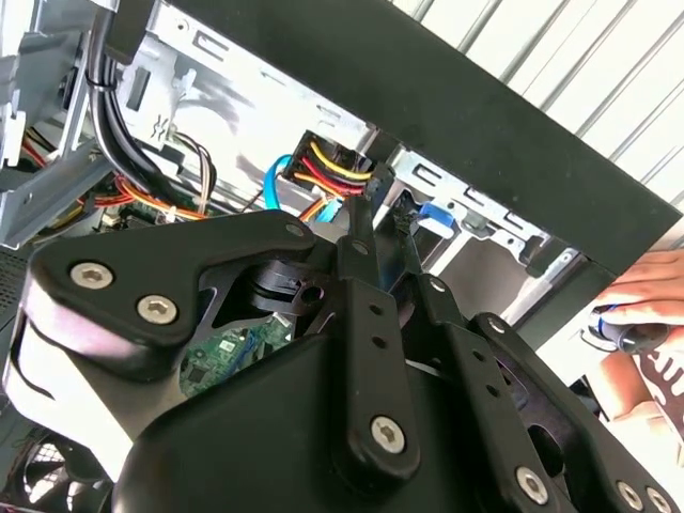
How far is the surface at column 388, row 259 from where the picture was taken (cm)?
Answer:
15.0 centimetres
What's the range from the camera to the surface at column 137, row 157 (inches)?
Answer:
8.8 inches
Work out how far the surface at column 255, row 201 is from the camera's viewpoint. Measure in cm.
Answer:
35.8 centimetres
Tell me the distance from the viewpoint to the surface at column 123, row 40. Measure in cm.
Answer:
14.2 centimetres
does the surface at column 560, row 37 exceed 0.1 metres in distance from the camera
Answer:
yes
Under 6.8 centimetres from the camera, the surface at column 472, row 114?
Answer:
no
